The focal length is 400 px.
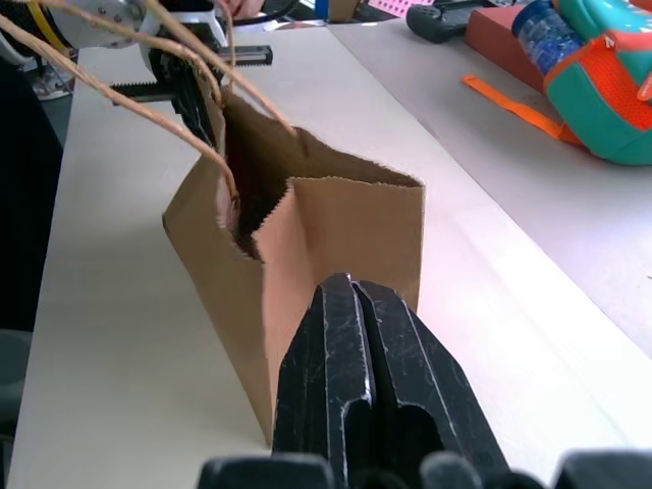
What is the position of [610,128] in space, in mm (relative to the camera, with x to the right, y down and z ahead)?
(279, -114, 381)

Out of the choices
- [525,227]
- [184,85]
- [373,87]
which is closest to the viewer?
[184,85]

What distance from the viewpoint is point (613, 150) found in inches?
15.63

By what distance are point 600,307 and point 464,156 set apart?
0.198 meters

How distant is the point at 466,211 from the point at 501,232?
3.6 centimetres

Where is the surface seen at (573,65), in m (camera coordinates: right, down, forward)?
(0.260, -0.187, 0.408)

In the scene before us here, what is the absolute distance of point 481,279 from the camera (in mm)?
303

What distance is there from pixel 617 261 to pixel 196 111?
0.334 m

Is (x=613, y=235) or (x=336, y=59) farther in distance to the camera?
(x=336, y=59)

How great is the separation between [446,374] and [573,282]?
0.293 m

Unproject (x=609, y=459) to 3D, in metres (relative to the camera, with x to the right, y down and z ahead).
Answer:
(0.032, 0.024, 0.044)

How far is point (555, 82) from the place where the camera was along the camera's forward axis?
42.5 centimetres

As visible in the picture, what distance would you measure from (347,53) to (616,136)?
0.384 metres

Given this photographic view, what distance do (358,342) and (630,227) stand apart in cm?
38.0

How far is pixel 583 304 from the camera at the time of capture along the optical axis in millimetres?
288

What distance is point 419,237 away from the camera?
156mm

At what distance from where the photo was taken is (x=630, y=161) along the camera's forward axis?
0.403 meters

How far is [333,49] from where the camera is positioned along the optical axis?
0.618 m

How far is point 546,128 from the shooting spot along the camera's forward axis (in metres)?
0.459

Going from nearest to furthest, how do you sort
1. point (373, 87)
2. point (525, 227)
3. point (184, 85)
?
point (184, 85) → point (525, 227) → point (373, 87)

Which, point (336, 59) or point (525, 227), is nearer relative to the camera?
point (525, 227)

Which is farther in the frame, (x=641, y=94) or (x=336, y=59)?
(x=336, y=59)

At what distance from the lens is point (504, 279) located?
11.92 inches
